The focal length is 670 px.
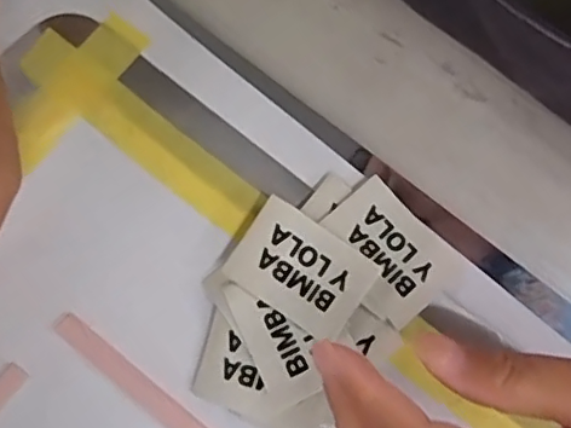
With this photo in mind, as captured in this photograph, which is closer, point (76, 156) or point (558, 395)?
point (558, 395)

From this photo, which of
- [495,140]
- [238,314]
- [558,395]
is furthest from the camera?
[495,140]

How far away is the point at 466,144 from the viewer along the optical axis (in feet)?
1.071

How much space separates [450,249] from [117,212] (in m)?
0.151

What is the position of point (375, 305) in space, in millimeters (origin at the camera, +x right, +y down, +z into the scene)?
(39, 39, 290)

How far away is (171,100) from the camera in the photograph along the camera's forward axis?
1.054 feet

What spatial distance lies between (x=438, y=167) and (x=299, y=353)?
11.5 cm

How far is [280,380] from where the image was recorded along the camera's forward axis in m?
0.282

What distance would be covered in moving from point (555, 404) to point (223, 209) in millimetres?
167

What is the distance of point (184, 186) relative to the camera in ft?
1.026

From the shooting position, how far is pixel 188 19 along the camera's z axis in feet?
1.111

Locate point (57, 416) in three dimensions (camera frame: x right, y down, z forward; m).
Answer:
(-0.099, 0.088, 0.305)

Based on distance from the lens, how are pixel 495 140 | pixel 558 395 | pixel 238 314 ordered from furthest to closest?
pixel 495 140 > pixel 238 314 > pixel 558 395

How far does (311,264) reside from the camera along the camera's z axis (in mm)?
292

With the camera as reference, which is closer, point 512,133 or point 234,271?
point 234,271

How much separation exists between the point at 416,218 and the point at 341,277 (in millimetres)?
45

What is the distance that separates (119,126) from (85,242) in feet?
0.182

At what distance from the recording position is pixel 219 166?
0.315 meters

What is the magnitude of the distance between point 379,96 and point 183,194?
10.7 centimetres

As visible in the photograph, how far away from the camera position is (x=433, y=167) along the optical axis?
325 millimetres

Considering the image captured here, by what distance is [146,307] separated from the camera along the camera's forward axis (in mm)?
308

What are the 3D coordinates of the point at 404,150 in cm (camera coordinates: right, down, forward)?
(5.8, -3.1, 32.7)

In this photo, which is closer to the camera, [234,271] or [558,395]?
[558,395]
